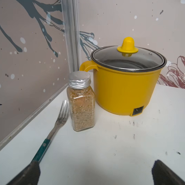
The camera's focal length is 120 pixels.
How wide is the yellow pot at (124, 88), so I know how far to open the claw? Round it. 16 cm.
